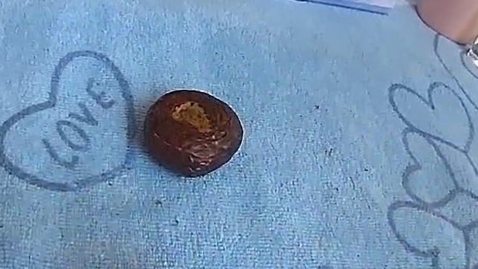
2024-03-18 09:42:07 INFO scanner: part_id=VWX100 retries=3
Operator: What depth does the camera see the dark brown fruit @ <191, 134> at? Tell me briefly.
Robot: 7.1 inches.
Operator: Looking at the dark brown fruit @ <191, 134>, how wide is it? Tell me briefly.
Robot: 1.5 inches or so.
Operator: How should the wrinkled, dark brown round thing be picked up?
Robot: Grip it gently around its sides so it doesn't get crushed.
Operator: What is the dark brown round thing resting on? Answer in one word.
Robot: Towel
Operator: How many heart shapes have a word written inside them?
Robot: Just one.
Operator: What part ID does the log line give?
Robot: The part ID is VWX100.
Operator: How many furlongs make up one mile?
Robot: There are 8 furlongs in one mile.
